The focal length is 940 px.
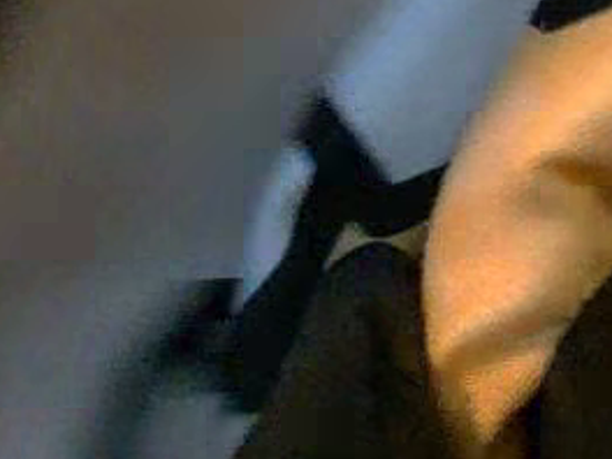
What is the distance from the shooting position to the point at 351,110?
0.090 metres

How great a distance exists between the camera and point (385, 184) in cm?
9.1

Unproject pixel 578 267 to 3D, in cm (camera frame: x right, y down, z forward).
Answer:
(2.1, 0.3, 7.0)

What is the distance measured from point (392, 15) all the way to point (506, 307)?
0.032m

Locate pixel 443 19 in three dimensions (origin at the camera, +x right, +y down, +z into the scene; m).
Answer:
(0.012, -0.018, 0.082)

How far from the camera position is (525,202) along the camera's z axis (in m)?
0.070

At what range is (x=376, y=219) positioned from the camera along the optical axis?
92 millimetres

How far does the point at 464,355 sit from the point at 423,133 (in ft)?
0.082

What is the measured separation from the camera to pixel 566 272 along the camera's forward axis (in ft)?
0.228

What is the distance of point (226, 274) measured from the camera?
0.112m

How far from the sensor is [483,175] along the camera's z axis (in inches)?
2.89

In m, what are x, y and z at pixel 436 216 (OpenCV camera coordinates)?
(0.011, -0.001, 0.080)

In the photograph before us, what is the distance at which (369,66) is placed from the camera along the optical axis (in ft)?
0.291

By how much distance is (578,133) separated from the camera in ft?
0.227
